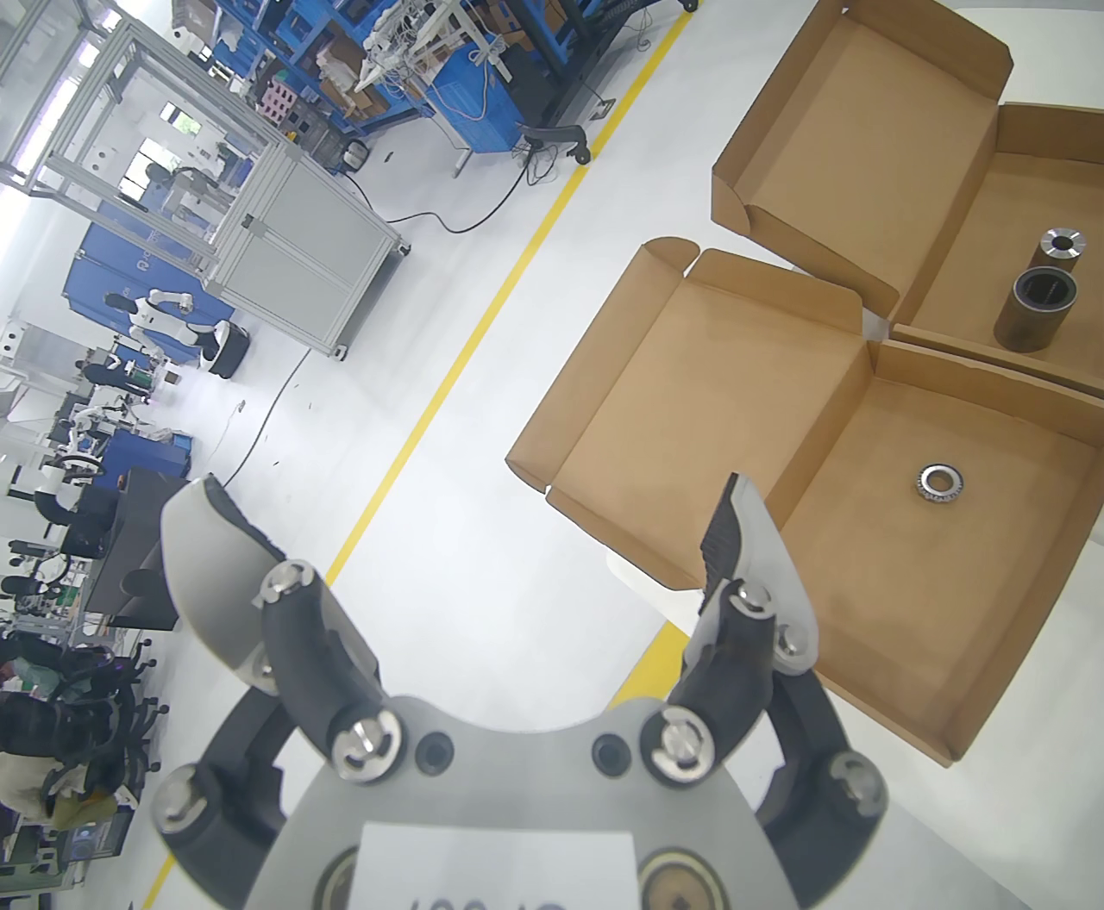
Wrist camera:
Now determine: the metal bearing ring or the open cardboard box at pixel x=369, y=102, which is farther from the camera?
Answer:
the open cardboard box
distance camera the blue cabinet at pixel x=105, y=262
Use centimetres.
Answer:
around 397.4 cm
